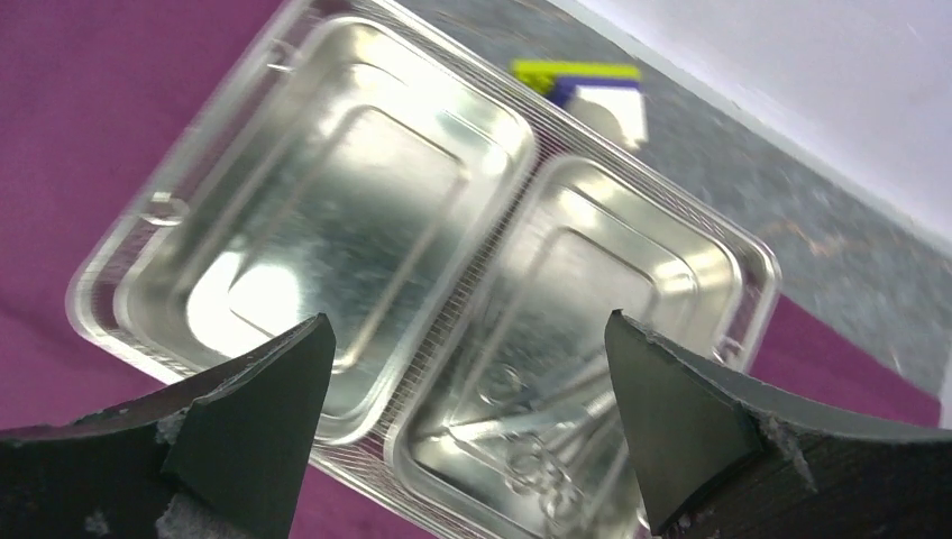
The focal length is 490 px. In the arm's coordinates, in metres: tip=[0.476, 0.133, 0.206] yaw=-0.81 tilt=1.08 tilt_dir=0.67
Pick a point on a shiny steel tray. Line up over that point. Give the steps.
Shiny steel tray: pixel (358, 188)
Where the gripper would land: (428, 343)
Offset right in the picture ≈ -0.047 m
Offset up in the picture ≈ 0.108 m
Picture right, in the arm's axes = (cos(yaw), sin(yaw)) = (cos(-0.81), sin(-0.81)) = (0.689, -0.724)
Picture up, in the arm's axes = (-sin(yaw), cos(yaw)) = (0.724, 0.689)
Move = offset right × picture right + offset up × picture up = -0.047 × (0.689, -0.724) + 0.108 × (0.724, 0.689) = (0.046, 0.108) m
Target = tip + move = (0.476, 0.133) + (0.046, 0.108) = (0.522, 0.241) m
Distance to move = √(0.046² + 0.108²) = 0.117 m
Lined up before the move (within 0.02 m)? 0.117 ≥ 0.02, so no
